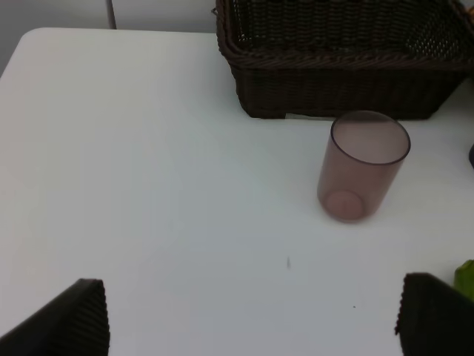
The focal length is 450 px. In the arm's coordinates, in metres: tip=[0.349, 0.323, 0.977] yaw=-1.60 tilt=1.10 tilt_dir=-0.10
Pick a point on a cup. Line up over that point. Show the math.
Cup: at (363, 167)
Going straight down, the gripper lands: below the picture
Offset right in the picture ≈ 0.120 m
Offset up in the picture ≈ 0.193 m
Picture right, in the arm's axes = (cos(yaw), sin(yaw)) = (cos(-1.60), sin(-1.60)) = (-0.029, -1.000)
Picture up, in the arm's axes = (-sin(yaw), cos(yaw)) = (1.000, -0.029)
Move = offset right * picture right + offset up * picture up = 0.120 * (-0.029, -1.000) + 0.193 * (1.000, -0.029) = (0.190, -0.126) m
Goal = tip + move = (0.349, 0.323) + (0.190, -0.126) = (0.539, 0.197) m
Length of the move = sqrt(0.190^2 + (-0.126)^2) = 0.228 m
Lined up already (within 0.02 m)? 0.228 >= 0.02, so no
